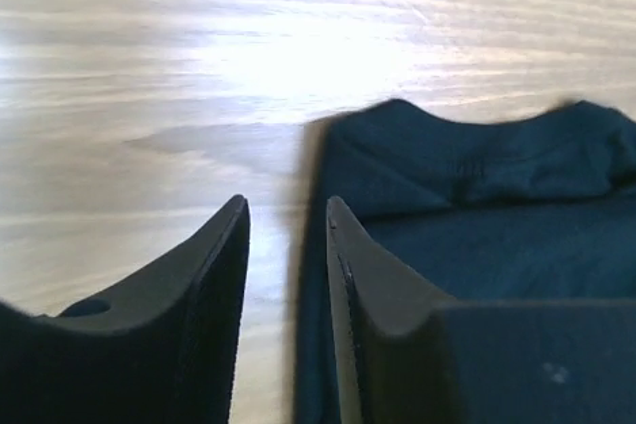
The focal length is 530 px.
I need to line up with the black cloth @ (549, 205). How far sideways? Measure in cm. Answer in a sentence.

Measured left/right from the fingertips, the black cloth @ (549, 205) sits 14.2 centimeters right.

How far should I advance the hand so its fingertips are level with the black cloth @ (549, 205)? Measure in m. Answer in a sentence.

Depth-wise, along the approach, the black cloth @ (549, 205) lies in front of the fingers by 0.080 meters.

